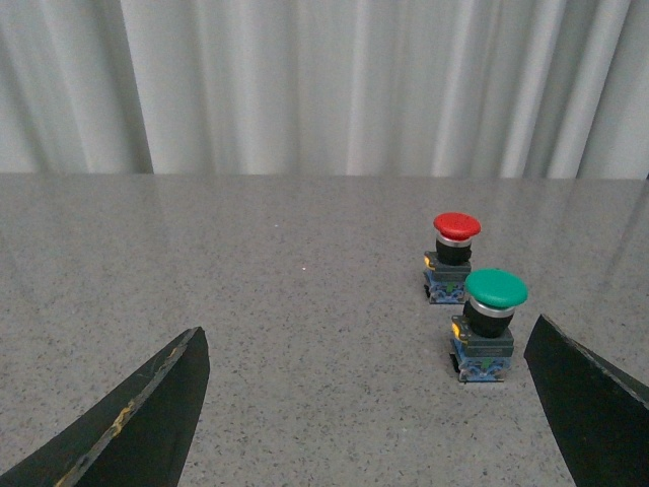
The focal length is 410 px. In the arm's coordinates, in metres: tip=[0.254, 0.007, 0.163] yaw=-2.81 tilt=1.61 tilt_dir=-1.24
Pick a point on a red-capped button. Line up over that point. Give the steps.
Red-capped button: at (453, 225)
Spot straight below the gripper: below the picture
Gap right in the picture ≈ 0.102 m
Gap up in the picture ≈ 0.227 m
Picture right, in the arm's axes = (cos(yaw), sin(yaw)) = (cos(-2.81), sin(-2.81)) = (-0.946, -0.326)
Picture up, in the arm's axes = (-sin(yaw), cos(yaw)) = (0.326, -0.946)
Move = gap right * picture right + gap up * picture up = 0.102 * (-0.946, -0.326) + 0.227 * (0.326, -0.946) = (-0.022, -0.248) m
Goal = tip + move = (0.254, 0.007) + (-0.022, -0.248) = (0.232, -0.241) m
Distance to move = sqrt((-0.022)^2 + (-0.248)^2) = 0.249 m
Already lined up (within 0.02 m)? 0.249 >= 0.02, so no
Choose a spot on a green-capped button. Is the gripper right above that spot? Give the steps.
Green-capped button: at (497, 288)
Spot straight below the gripper: below the picture
Gap right in the picture ≈ 0.105 m
Gap up in the picture ≈ 0.136 m
Picture right, in the arm's axes = (cos(yaw), sin(yaw)) = (cos(-2.81), sin(-2.81)) = (-0.946, -0.326)
Picture up, in the arm's axes = (-sin(yaw), cos(yaw)) = (0.326, -0.946)
Move = gap right * picture right + gap up * picture up = 0.105 * (-0.946, -0.326) + 0.136 * (0.326, -0.946) = (-0.055, -0.163) m
Goal = tip + move = (0.254, 0.007) + (-0.055, -0.163) = (0.199, -0.156) m
Distance to move = sqrt((-0.055)^2 + (-0.163)^2) = 0.172 m
Lined up (within 0.02 m)? 0.172 >= 0.02, so no
